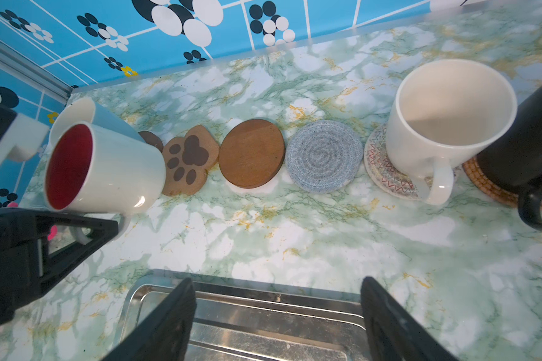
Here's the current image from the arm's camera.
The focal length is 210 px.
Input: The dark brown coaster seen at [253, 145] doesn't move. Which way, right or left, does the light blue cup need to travel in the image to reach it?
Output: right
Input: Which direction, right or left, would a robot push the red-lined mug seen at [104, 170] to get it to the dark brown coaster seen at [253, 145]?
Output: right
Input: with the tan rattan round coaster seen at [499, 194] as reference, is the tray seen at [249, 324] up or down in the image
Output: down
Input: The tan rattan round coaster seen at [499, 194] is the target. Which way does the light blue cup have to move in the image to reach it, right or left?
Output: right
